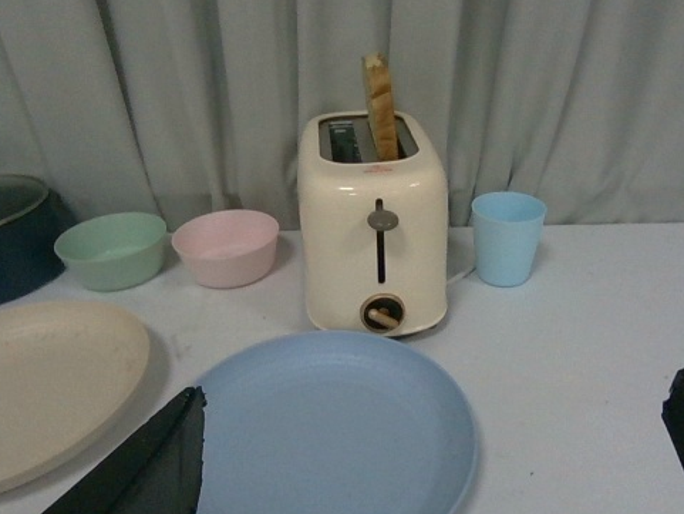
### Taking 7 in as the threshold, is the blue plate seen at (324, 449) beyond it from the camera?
Yes.

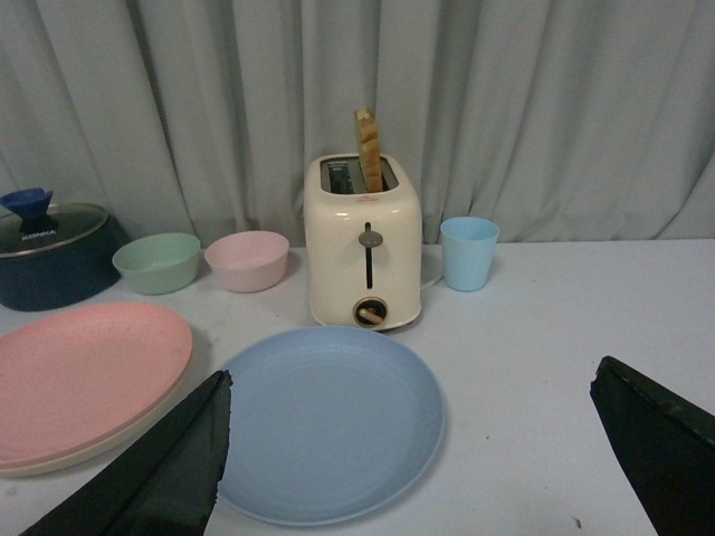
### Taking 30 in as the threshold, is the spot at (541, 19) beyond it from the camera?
No.

